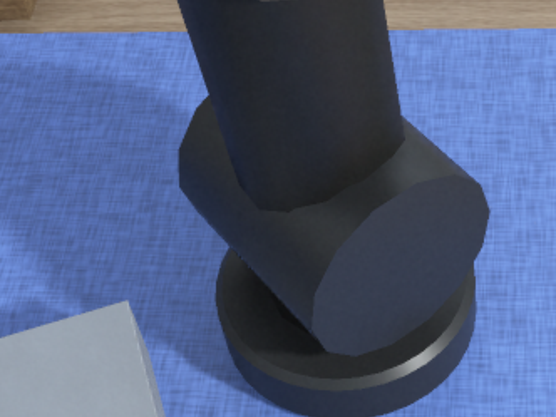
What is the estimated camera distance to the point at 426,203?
53.1 cm

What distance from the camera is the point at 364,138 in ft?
1.666

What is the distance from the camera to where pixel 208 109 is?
57.4cm

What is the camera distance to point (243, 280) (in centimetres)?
63.4

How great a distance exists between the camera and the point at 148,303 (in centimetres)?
67.7

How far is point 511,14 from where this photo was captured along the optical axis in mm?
2137

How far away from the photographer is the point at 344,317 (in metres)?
0.547
